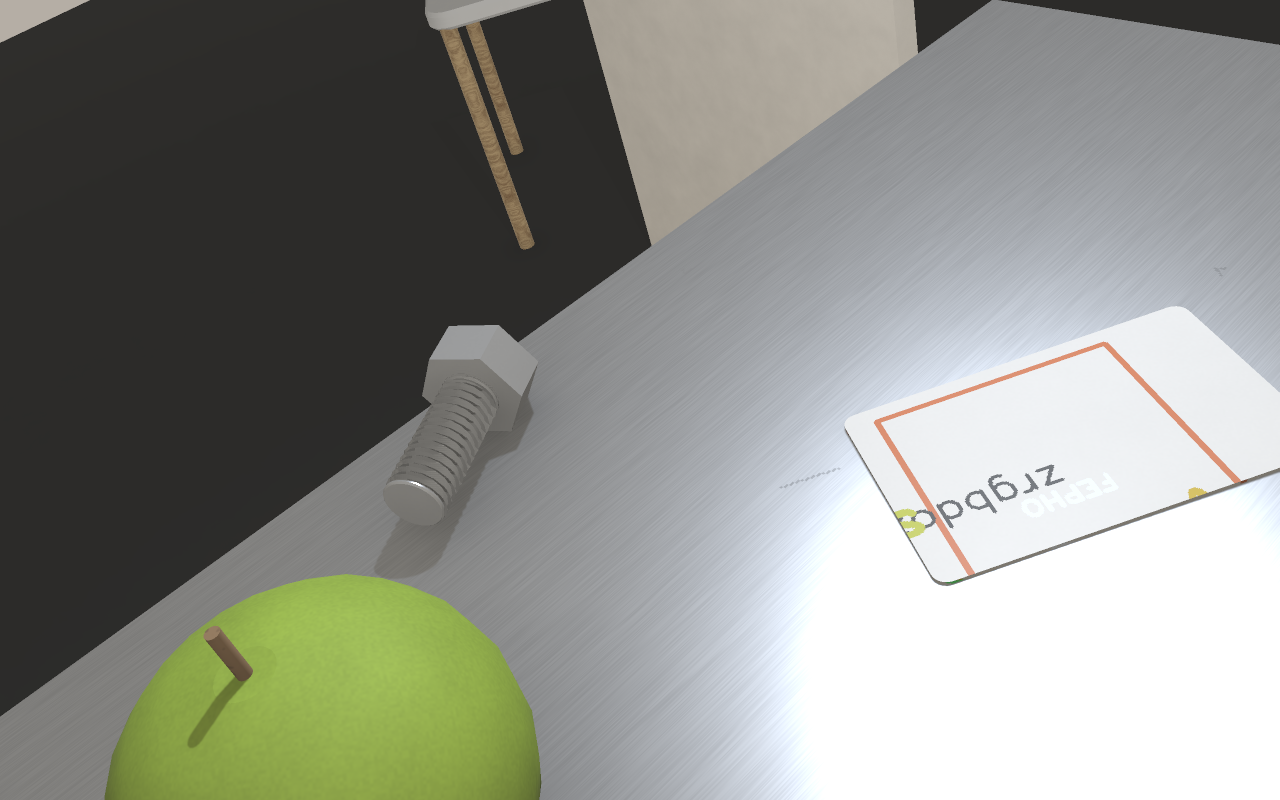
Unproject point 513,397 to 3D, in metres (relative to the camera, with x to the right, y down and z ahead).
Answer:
(-0.032, -0.001, 0.282)

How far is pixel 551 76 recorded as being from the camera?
261.7 cm

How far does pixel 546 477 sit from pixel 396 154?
2360 millimetres

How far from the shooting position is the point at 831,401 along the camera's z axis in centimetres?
27.1

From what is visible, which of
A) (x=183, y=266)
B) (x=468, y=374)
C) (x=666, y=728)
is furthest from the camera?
(x=183, y=266)

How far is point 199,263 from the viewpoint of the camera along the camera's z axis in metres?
2.343

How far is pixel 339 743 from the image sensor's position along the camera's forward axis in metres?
0.157

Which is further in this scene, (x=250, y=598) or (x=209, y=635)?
(x=250, y=598)

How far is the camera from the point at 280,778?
15.4cm

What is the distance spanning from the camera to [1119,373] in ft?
0.834

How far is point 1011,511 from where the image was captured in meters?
0.233

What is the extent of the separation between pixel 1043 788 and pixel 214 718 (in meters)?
0.134

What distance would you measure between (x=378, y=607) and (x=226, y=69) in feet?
10.998

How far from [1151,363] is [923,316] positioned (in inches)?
2.20

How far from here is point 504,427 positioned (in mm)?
291

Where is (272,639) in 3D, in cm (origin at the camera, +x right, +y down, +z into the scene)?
(-5.6, 3.6, 16.9)

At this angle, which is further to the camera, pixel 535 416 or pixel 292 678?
pixel 535 416

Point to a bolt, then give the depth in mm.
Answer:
(459, 416), 271 mm
